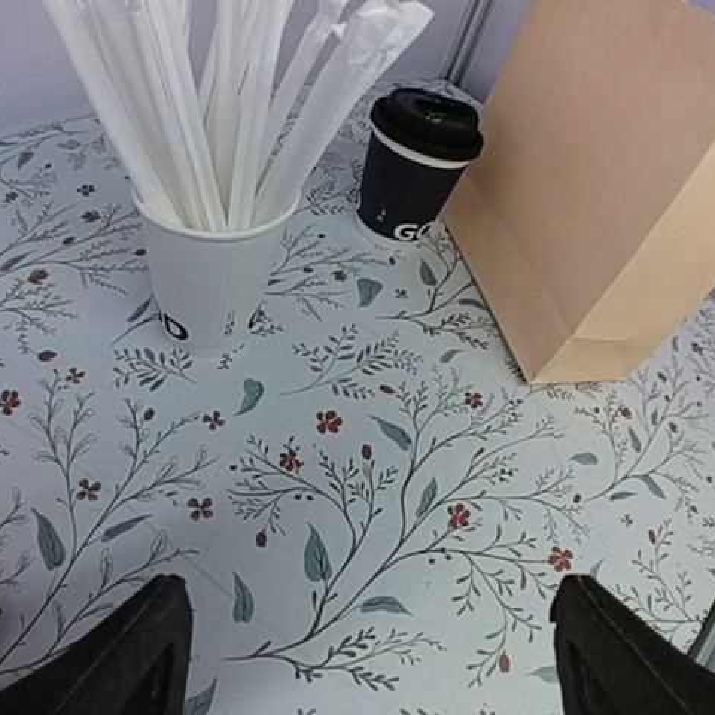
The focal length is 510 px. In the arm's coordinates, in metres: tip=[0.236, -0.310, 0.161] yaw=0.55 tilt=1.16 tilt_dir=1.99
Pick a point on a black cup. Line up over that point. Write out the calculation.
Black cup: at (426, 137)
Where the gripper would land: (281, 661)
Error right in the picture ~ 0.054 m
Error up in the picture ~ 0.313 m
Picture right, in the arm's axes = (cos(yaw), sin(yaw)) = (cos(0.55), sin(0.55)) = (0.853, 0.523)
Picture up, in the arm's axes = (-sin(yaw), cos(yaw)) = (-0.523, 0.853)
Move = error right * picture right + error up * picture up = 0.054 * (0.853, 0.523) + 0.313 * (-0.523, 0.853) = (-0.118, 0.295) m
Goal = tip + move = (0.236, -0.310) + (-0.118, 0.295) = (0.118, -0.015) m
Length of the move = sqrt((-0.118)**2 + 0.295**2) = 0.318 m
Lined up before moving (within 0.02 m)? 0.318 >= 0.02, so no
